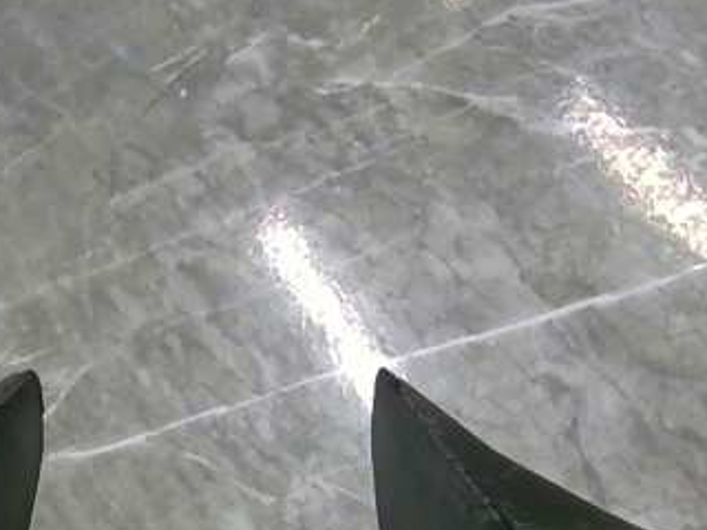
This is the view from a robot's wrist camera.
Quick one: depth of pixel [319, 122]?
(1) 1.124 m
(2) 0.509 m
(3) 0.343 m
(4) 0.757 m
3
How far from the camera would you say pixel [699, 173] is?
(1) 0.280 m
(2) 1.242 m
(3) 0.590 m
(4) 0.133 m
1
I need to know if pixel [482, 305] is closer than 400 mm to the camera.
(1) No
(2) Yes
2
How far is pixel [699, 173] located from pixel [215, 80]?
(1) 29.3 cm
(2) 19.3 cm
2
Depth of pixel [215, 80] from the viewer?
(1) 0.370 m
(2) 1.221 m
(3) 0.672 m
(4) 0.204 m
1
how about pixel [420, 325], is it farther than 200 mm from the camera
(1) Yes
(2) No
1
